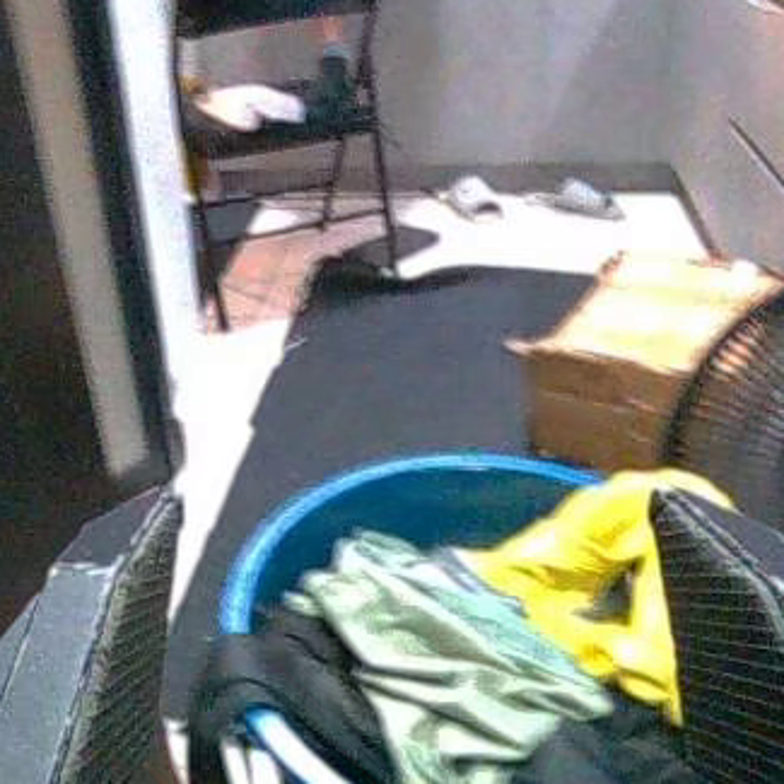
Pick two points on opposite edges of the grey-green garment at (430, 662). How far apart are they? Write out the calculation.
Physical size ≈ 16.5 cm
Endpoints: (335, 556), (520, 763)
Size in pixels = √((520 − 335)² + (763 − 556)²) = 278 px
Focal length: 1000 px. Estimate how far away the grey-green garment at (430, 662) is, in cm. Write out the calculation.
Distance from the camera = focal length × physical size / size in pixels = 1000 × 16.5 / 278 = 59.4 cm
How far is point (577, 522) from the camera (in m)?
0.629
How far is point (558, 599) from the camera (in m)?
0.638
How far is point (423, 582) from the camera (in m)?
0.616
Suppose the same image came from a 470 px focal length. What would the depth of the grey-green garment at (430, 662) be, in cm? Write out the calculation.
Distance from the camera = focal length × physical size / size in pixels = 470 × 16.5 / 278 = 27.9 cm
